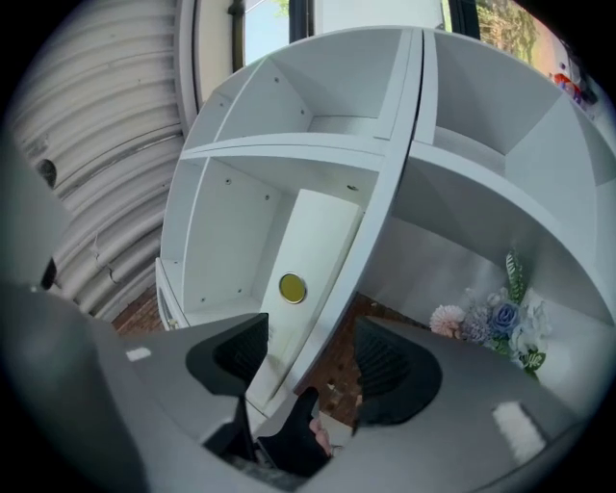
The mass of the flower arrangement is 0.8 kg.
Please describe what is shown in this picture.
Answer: A wide-angle view shows a two-jaw gripper in front of pale shelving units with open compartments, one of which holds an arrangement of flowers, beside a corrugated wall.
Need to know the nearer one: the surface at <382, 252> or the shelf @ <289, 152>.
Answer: the shelf @ <289, 152>
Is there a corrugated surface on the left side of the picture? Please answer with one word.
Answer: Yes
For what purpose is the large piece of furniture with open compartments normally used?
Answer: Storing and displaying items
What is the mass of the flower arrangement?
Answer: 0.8 kg
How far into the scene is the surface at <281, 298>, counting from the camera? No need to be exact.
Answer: about 5 inches
